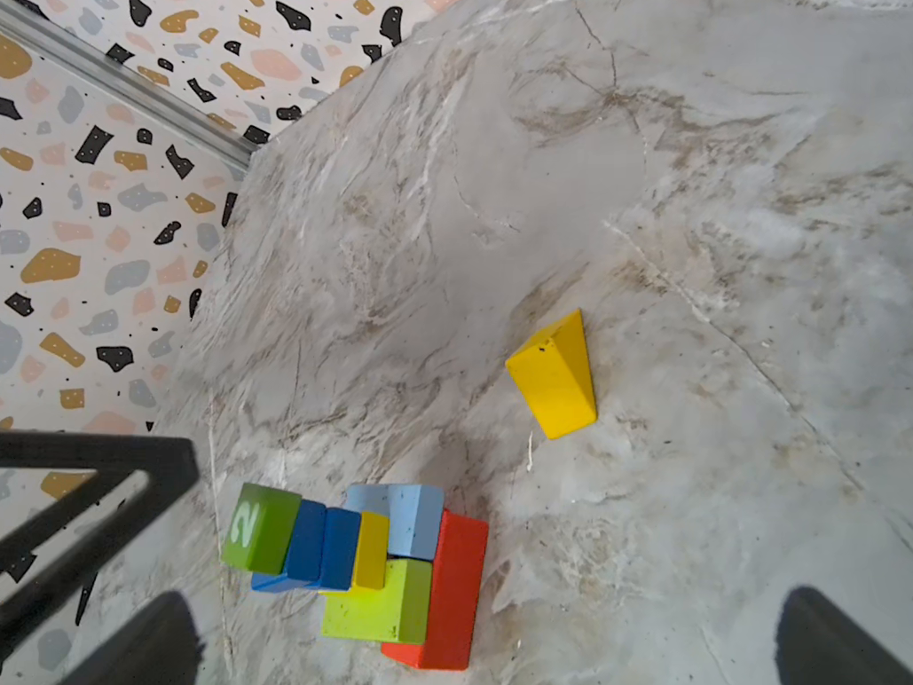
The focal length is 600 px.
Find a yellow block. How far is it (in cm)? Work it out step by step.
Position in the image: (550, 364)
Edges: (538, 332), (591, 423)
Size in the image = sqrt((591 - 538)^2 + (423 - 332)^2) = 105 px
Real size: about 4.6 cm
Distance = focal length * real size / size in the image = 600 * 4.6 / 105 = 26.3 cm
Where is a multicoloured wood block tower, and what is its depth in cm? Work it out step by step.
Position in the image: (390, 556)
Edges: (222, 544), (480, 586)
Size in the image = sqrt((480 - 222)^2 + (586 - 544)^2) = 261 px
Real size: about 11.4 cm
Distance = focal length * real size / size in the image = 600 * 11.4 / 261 = 26.2 cm
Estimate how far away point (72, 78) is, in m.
0.78
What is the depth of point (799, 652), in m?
0.09
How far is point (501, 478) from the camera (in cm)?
29.9
